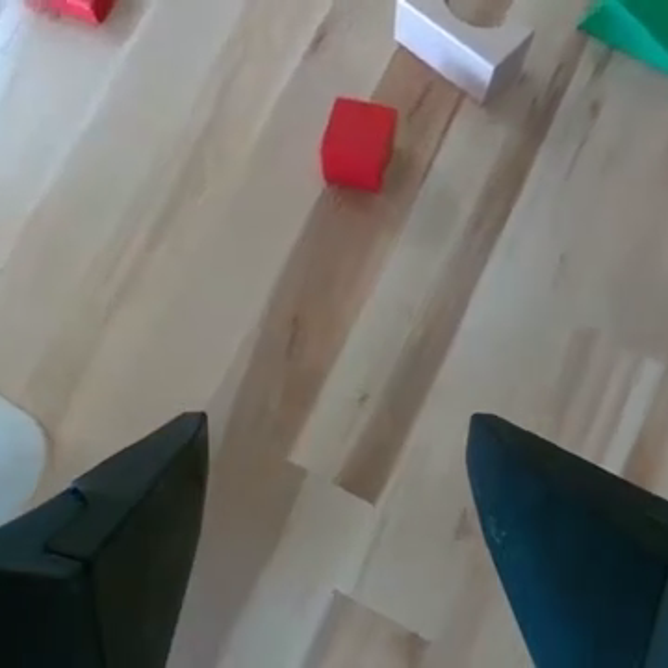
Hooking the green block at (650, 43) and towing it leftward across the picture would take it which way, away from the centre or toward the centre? toward the centre
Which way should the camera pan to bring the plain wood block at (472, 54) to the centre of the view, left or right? right
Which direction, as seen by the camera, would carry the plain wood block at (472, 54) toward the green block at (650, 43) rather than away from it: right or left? right
